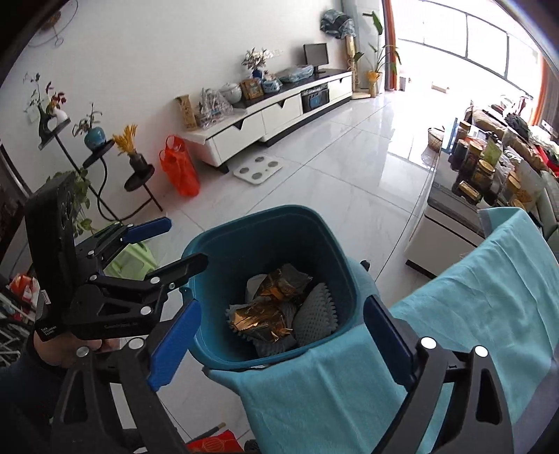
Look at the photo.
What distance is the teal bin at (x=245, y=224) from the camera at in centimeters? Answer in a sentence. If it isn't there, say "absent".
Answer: It's 30.0cm away.
